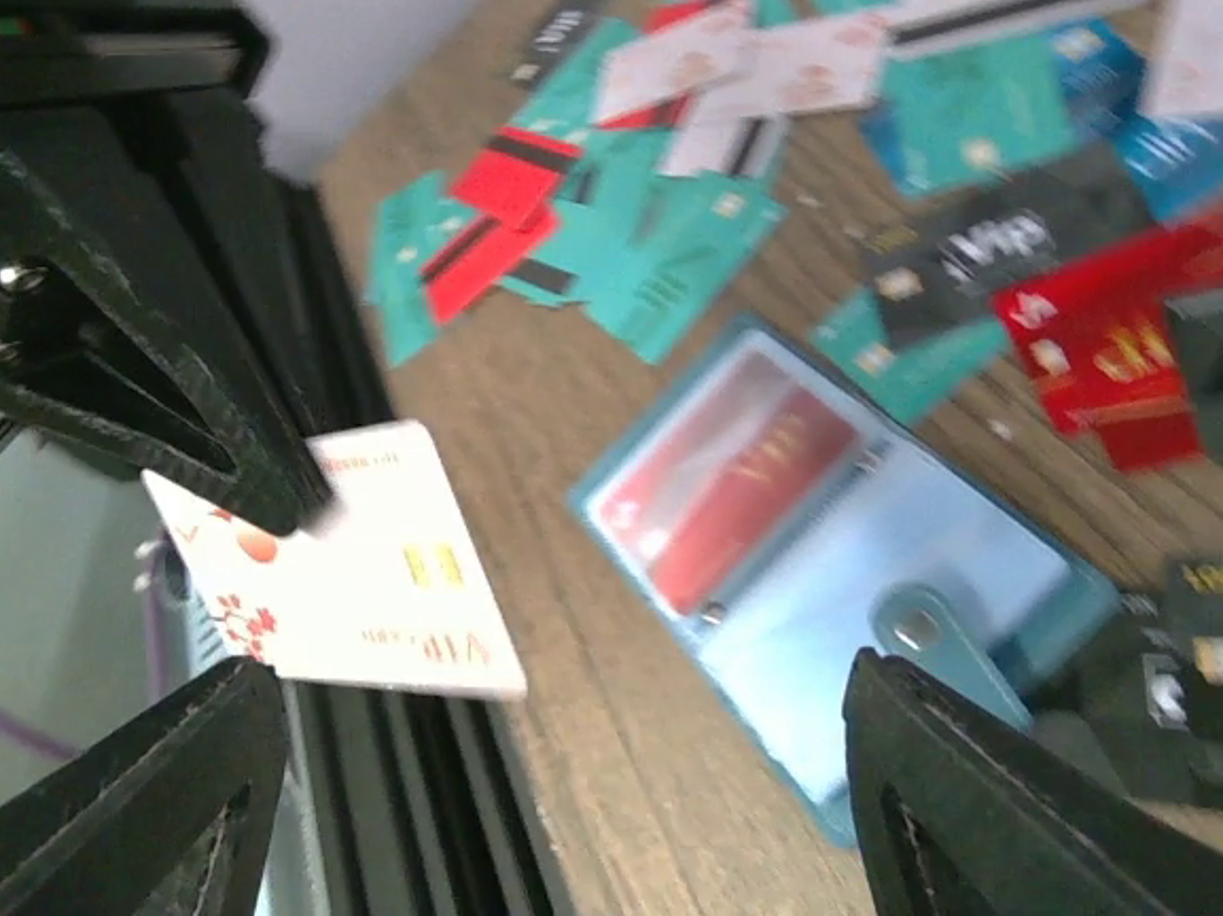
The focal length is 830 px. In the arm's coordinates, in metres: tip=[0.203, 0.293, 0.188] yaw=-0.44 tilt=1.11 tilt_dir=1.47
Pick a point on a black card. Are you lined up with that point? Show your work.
Black card: pixel (937, 268)
Spot straight below the gripper: (929, 838)
Offset right in the image ≈ 0.044 m
Offset up in the image ≈ 0.177 m
Image right, in the arm's axes = (cos(yaw), sin(yaw)) = (cos(-0.44), sin(-0.44)) = (0.905, -0.426)
Image up, in the arm's axes = (-sin(yaw), cos(yaw)) = (0.426, 0.905)
Move = offset right · image right + offset up · image up = 0.044 · (0.905, -0.426) + 0.177 · (0.426, 0.905) = (0.115, 0.141) m
New position = tip + move = (0.203, 0.293) + (0.115, 0.141) = (0.318, 0.434) m
Length of the move = √(0.115² + 0.141²) = 0.182 m
Lined up (within 0.02 m)? 0.182 ≥ 0.02, so no
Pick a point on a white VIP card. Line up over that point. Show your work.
White VIP card: pixel (371, 596)
Spot straight below the gripper: (929, 838)
Offset right in the image ≈ -0.058 m
Offset up in the image ≈ 0.031 m
Image right, in the arm's axes = (cos(yaw), sin(yaw)) = (cos(-0.44), sin(-0.44)) = (0.905, -0.426)
Image up, in the arm's axes = (-sin(yaw), cos(yaw)) = (0.426, 0.905)
Move = offset right · image right + offset up · image up = -0.058 · (0.905, -0.426) + 0.031 · (0.426, 0.905) = (-0.039, 0.053) m
New position = tip + move = (0.203, 0.293) + (-0.039, 0.053) = (0.164, 0.346) m
Length of the move = √((-0.039)² + 0.053²) = 0.066 m
Already lined up (within 0.02 m)? 0.066 ≥ 0.02, so no
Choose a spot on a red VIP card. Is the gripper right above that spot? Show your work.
Red VIP card: pixel (518, 172)
Spot straight below the gripper: (929, 838)
Offset right in the image ≈ -0.142 m
Offset up in the image ≈ 0.337 m
Image right, in the arm's axes = (cos(yaw), sin(yaw)) = (cos(-0.44), sin(-0.44)) = (0.905, -0.426)
Image up, in the arm's axes = (-sin(yaw), cos(yaw)) = (0.426, 0.905)
Move = offset right · image right + offset up · image up = -0.142 · (0.905, -0.426) + 0.337 · (0.426, 0.905) = (0.015, 0.365) m
New position = tip + move = (0.203, 0.293) + (0.015, 0.365) = (0.218, 0.658) m
Length of the move = √(0.015² + 0.365²) = 0.365 m
Lined up (within 0.02 m)? 0.365 ≥ 0.02, so no
